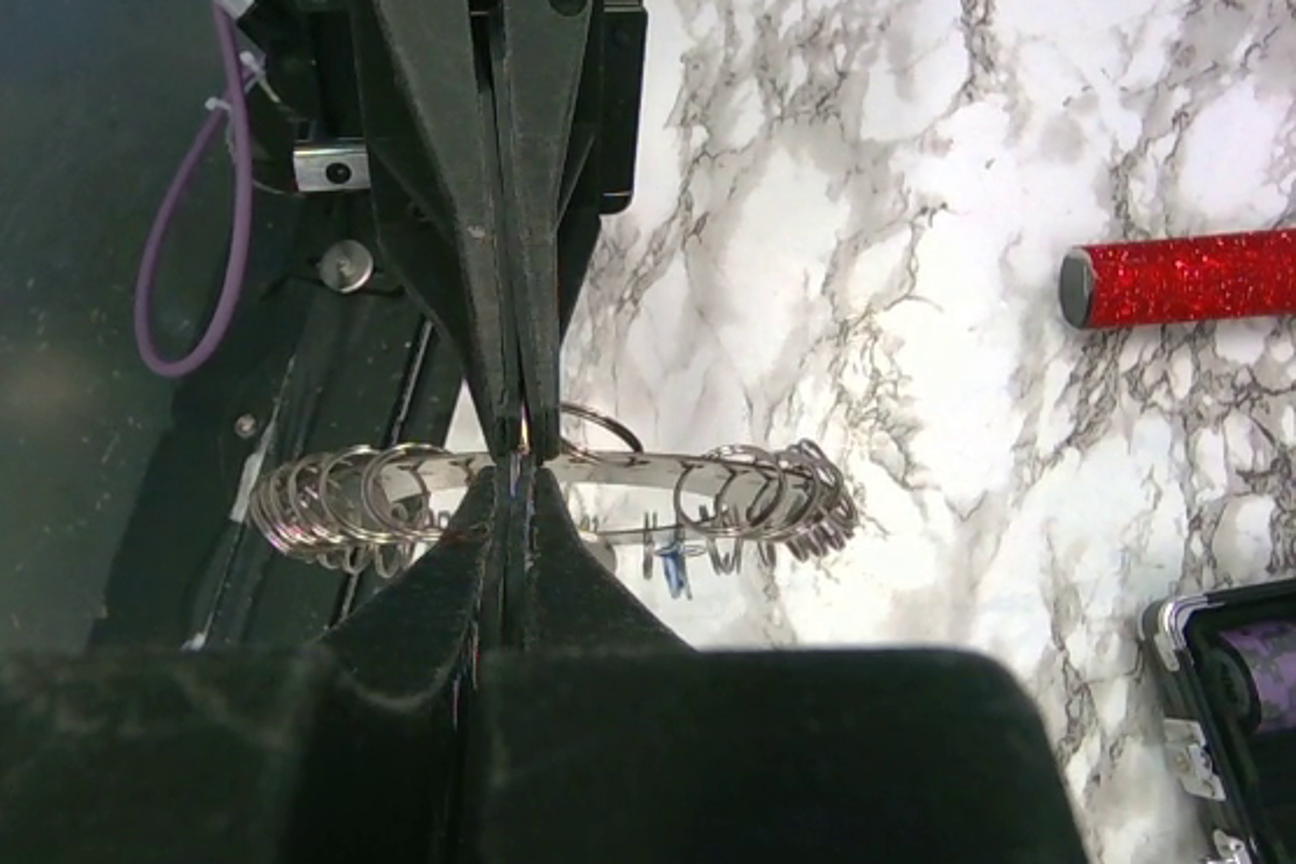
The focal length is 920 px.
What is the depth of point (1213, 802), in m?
0.35
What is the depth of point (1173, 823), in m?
0.37
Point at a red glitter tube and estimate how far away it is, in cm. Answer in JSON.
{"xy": [1236, 273], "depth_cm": 39.6}
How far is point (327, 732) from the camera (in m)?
0.04
